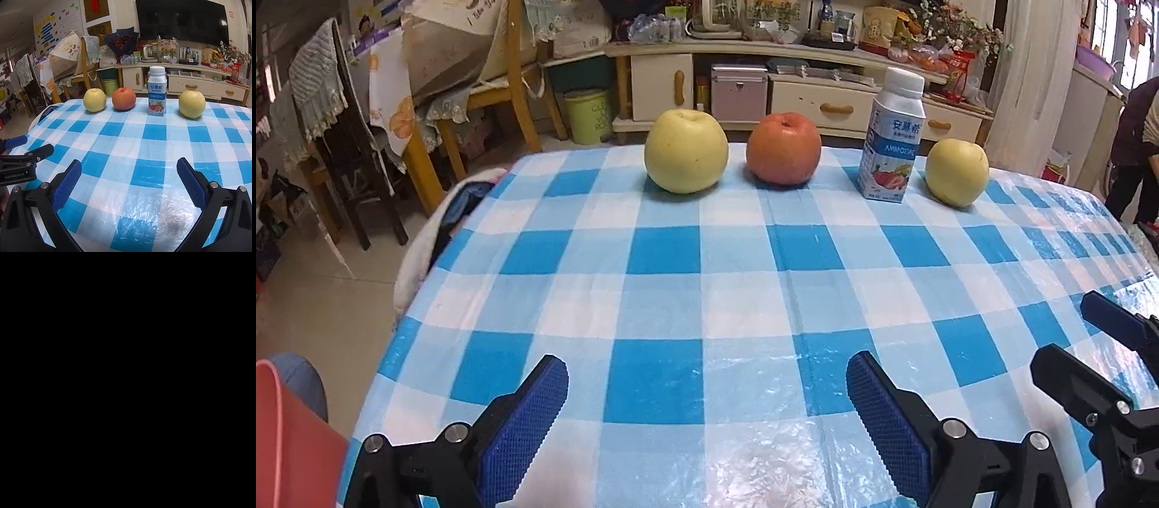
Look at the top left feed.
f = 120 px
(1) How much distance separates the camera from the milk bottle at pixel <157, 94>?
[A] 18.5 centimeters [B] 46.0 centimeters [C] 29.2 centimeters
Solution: C
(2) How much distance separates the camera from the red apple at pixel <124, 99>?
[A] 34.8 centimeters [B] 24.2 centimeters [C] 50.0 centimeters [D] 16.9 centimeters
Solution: A
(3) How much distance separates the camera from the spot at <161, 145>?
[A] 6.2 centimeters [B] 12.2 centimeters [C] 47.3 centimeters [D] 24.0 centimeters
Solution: D
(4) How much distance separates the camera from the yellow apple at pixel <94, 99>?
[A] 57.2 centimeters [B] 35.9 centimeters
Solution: B
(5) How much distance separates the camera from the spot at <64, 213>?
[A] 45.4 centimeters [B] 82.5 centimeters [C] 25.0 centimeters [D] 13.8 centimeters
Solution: D
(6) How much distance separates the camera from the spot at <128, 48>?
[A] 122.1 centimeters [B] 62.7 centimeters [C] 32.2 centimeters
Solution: A
